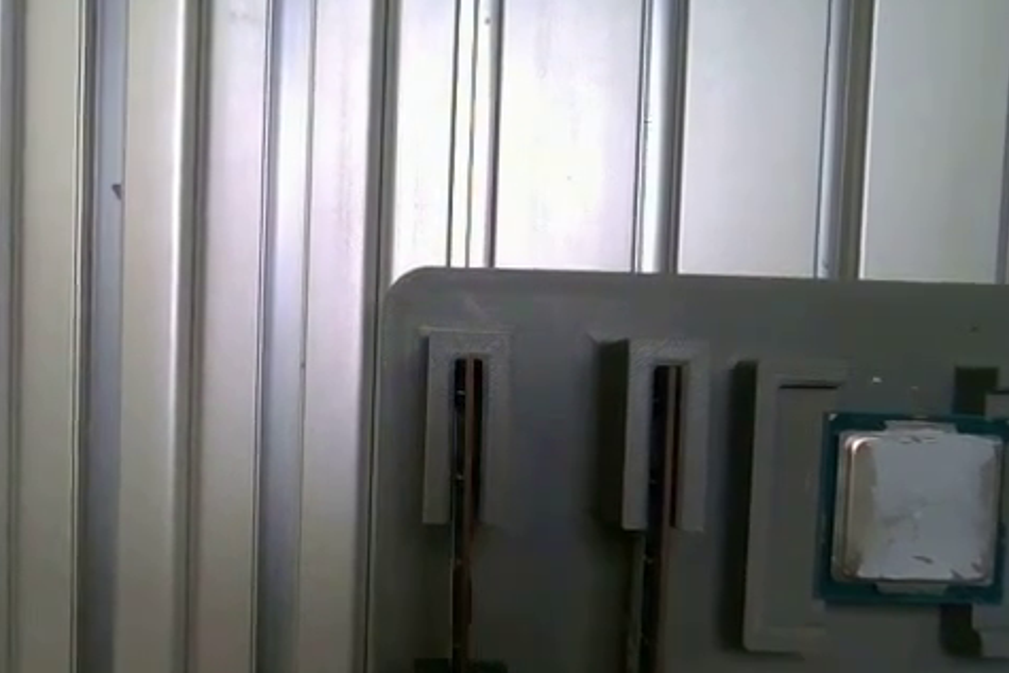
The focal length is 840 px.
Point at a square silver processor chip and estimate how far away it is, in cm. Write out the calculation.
Location: (918, 485)
Endpoints: (837, 499), (998, 510)
Apparent size = √((998 - 837)² + (510 - 499)²) = 161 px
Actual size ≈ 3.2 cm
Depth = focal length · actual size / apparent size = 840 · 3.2 / 161 = 16.7 cm
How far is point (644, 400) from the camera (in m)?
0.151
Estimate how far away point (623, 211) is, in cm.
17.5
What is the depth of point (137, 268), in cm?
17.7
